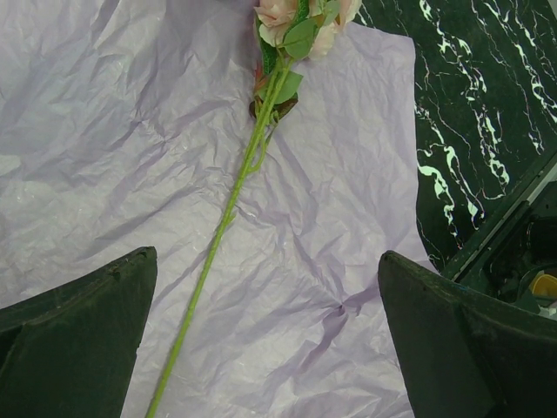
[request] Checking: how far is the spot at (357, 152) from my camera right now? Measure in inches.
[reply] 16.0in.
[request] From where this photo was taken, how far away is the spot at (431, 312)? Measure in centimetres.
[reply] 10.2cm.
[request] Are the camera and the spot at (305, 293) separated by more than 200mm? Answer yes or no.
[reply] Yes.
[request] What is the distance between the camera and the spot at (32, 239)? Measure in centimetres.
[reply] 27.4cm.
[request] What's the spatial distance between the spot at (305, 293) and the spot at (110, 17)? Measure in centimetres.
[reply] 27.7cm.
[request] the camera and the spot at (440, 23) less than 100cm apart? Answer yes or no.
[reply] Yes.
